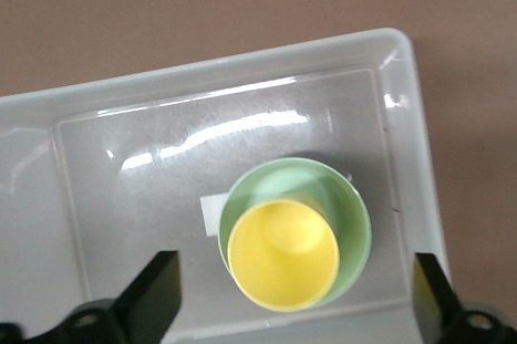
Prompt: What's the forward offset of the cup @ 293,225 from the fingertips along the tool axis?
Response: Projected onto the approach axis, the distance from the fingertips to the cup @ 293,225 comes to 0.154 metres.

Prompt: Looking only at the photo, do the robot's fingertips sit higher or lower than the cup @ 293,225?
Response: The robot's fingertips are lower in the photo.

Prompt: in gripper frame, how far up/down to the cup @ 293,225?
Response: The up/down move of the end effector in its own frame that lines it up with the cup @ 293,225 is 0.030 metres down.

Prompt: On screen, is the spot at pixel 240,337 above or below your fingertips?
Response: In the image, the spot at pixel 240,337 is below the fingertips.

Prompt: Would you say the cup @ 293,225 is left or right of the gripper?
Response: To center on the cup @ 293,225, the arm must translate left.

